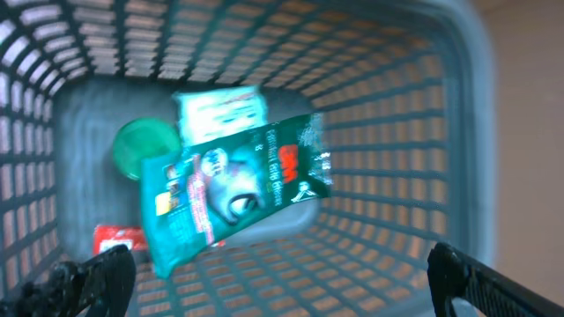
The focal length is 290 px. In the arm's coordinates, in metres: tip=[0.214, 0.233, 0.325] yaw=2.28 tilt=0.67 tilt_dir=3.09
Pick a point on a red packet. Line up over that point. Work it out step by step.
Red packet: pixel (112, 236)
Spot straight below the gripper: (176, 192)
Error right in the image ≈ -0.061 m
Error up in the image ≈ -0.059 m
Image right, in the arm's axes = (cos(yaw), sin(yaw)) = (cos(2.28), sin(2.28)) = (-0.651, 0.759)
Image up, in the arm's axes = (-sin(yaw), cos(yaw)) = (-0.759, -0.651)
Move = error right × image right + error up × image up = -0.061 × (-0.651, 0.759) + (-0.059) × (-0.759, -0.651) = (0.084, -0.008) m
Goal = tip + move = (0.214, 0.233) + (0.084, -0.008) = (0.298, 0.225) m
Distance to move = √(0.084² + (-0.008)²) = 0.084 m
Already lined up (within 0.02 m)? 0.084 ≥ 0.02, so no
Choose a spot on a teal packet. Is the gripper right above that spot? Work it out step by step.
Teal packet: pixel (216, 186)
Spot straight below the gripper: (176, 192)
Error right in the image ≈ 0.048 m
Error up in the image ≈ 0.004 m
Image right, in the arm's axes = (cos(yaw), sin(yaw)) = (cos(2.28), sin(2.28)) = (-0.651, 0.759)
Image up, in the arm's axes = (-sin(yaw), cos(yaw)) = (-0.759, -0.651)
Move = error right × image right + error up × image up = 0.048 × (-0.651, 0.759) + 0.004 × (-0.759, -0.651) = (-0.034, 0.034) m
Goal = tip + move = (0.214, 0.233) + (-0.034, 0.034) = (0.180, 0.267) m
Distance to move = √((-0.034)² + 0.034²) = 0.048 m
Lined up (within 0.02 m)? 0.048 ≥ 0.02, so no
